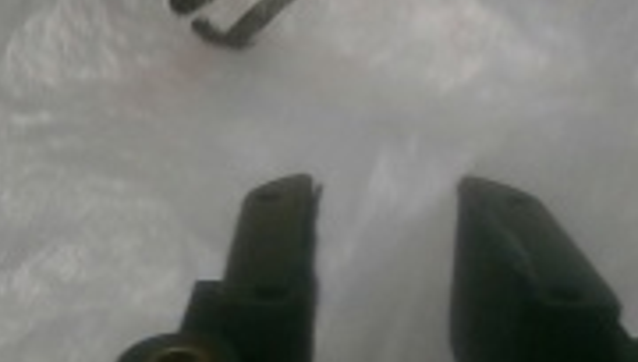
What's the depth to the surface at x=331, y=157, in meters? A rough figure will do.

Approximately 0.17 meters

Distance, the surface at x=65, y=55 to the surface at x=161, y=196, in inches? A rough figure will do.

Approximately 2 inches

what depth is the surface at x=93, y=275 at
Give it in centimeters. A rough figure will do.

Approximately 17 centimeters

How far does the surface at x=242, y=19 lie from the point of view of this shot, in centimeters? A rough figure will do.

Approximately 19 centimeters

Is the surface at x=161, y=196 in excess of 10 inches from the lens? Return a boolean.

False

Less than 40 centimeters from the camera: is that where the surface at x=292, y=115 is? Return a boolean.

True

